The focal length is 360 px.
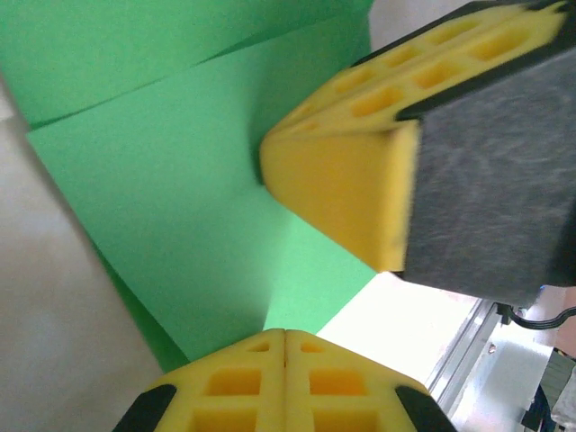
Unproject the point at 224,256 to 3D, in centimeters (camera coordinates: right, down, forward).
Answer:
(-1.4, 0.9, 8.8)

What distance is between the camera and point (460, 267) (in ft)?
0.238

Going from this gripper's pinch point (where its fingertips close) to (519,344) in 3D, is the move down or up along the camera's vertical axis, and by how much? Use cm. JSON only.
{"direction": "down", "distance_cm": 12.3}

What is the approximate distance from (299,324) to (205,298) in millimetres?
40

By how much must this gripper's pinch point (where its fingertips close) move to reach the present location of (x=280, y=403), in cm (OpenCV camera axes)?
(-0.1, -0.3, -3.5)

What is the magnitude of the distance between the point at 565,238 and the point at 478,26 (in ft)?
0.155

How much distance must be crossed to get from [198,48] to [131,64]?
0.048 feet

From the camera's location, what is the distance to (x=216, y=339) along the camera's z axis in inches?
3.64

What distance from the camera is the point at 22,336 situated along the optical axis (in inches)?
2.45

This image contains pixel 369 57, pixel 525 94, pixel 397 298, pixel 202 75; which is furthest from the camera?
pixel 397 298

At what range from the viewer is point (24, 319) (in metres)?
0.062

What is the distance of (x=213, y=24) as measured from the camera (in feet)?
0.244

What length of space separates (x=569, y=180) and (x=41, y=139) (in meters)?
0.090

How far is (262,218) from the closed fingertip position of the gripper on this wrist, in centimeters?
3.5

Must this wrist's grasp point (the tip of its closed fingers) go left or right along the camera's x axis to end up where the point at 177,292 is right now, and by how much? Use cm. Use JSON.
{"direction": "left", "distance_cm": 2.5}

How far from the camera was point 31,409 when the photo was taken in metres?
0.066

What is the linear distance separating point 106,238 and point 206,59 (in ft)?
0.139

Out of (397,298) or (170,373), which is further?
(397,298)

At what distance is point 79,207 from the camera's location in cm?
6.4

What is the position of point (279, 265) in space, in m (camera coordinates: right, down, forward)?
(-0.001, 0.013, 0.102)

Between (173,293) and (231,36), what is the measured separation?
0.194 feet

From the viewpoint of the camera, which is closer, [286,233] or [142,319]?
[142,319]

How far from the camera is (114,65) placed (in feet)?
0.208

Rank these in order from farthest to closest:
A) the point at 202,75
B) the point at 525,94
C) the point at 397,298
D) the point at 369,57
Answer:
the point at 397,298 > the point at 369,57 > the point at 202,75 > the point at 525,94

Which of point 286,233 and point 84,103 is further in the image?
point 286,233

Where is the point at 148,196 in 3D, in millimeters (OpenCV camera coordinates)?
(-27, -5, 72)

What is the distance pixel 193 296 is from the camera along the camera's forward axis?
0.278 feet
